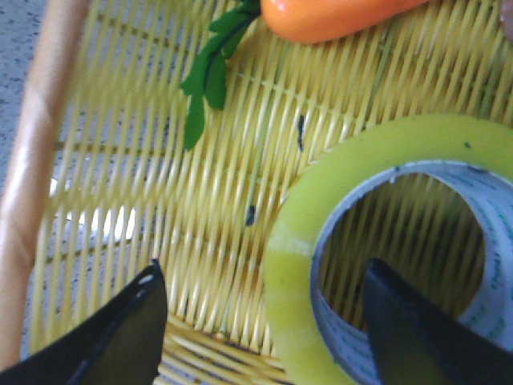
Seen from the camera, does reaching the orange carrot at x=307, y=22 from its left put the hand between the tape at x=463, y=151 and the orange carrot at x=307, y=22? no
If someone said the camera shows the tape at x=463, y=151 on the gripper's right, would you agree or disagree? agree
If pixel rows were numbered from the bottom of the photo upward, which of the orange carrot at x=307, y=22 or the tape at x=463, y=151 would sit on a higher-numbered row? the orange carrot
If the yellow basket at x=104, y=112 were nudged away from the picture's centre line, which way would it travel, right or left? left
